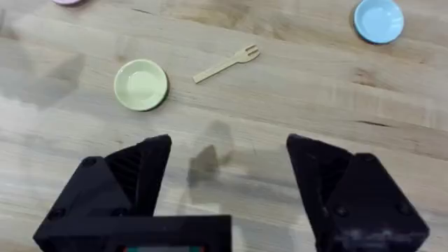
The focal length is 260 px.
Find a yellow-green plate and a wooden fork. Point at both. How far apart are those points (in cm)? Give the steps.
Yellow-green plate: at (141, 83), depth ≈ 39.3 cm
Wooden fork: at (248, 53), depth ≈ 40.2 cm
Offset in the image plane ≈ 17.2 cm
Depth offset = 40.2 − 39.3 = 0.9 cm
Distance = √(offset in the image plane² + depth offset²) = √(17.2² + 0.9²) = 17.2 cm
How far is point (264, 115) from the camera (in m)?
0.394
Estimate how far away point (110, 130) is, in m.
0.386
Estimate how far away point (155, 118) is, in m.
0.390
